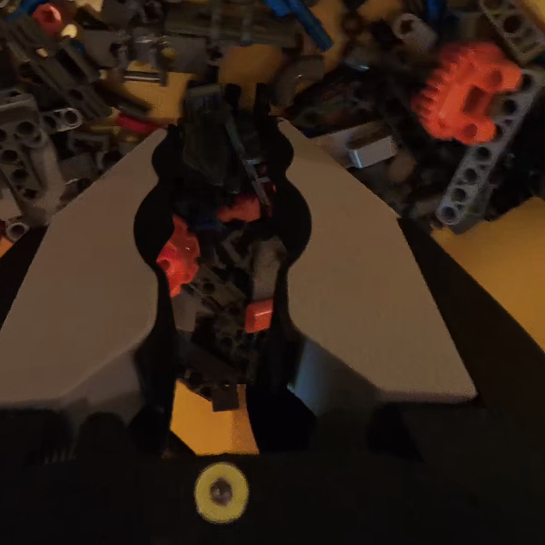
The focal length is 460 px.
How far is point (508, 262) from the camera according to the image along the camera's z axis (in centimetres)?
16.7

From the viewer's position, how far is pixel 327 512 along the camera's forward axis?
0.056 meters

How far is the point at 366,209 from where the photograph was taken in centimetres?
10.0

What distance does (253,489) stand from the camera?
0.057m

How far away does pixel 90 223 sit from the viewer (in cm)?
9.2

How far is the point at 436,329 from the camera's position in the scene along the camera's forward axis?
7.9cm

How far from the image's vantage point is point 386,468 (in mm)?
60

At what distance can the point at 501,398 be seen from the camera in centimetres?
7.2

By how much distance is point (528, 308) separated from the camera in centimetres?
15.6
